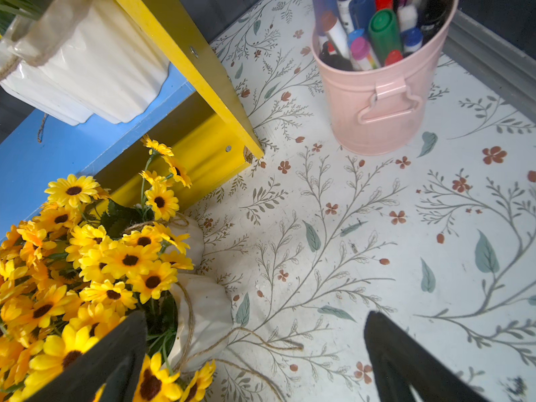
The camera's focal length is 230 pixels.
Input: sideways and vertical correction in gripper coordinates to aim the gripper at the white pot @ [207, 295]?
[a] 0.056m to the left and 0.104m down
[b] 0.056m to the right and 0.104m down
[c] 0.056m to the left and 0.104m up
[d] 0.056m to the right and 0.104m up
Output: a
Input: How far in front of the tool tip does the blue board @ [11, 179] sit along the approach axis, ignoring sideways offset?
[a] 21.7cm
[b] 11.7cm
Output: a
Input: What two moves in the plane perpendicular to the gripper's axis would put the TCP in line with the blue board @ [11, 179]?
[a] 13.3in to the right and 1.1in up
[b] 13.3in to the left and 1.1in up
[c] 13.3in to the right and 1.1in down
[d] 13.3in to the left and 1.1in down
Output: d
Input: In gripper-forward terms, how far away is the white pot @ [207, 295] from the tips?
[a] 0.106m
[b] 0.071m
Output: a
